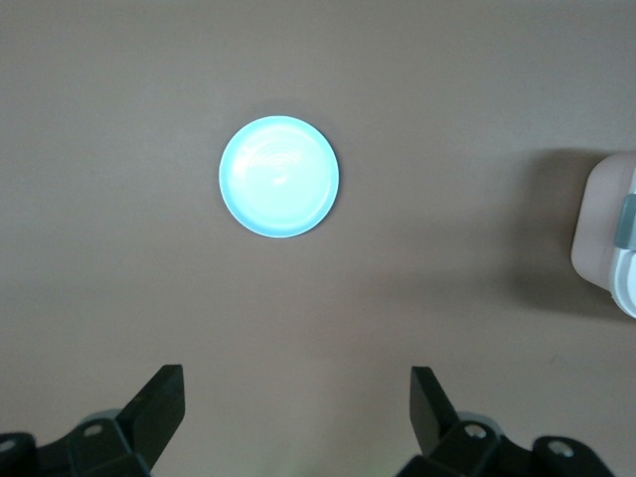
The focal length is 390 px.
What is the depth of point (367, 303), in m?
0.637
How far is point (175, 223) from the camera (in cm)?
63.1
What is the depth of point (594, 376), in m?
0.638
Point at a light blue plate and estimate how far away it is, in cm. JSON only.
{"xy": [279, 176], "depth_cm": 60.3}
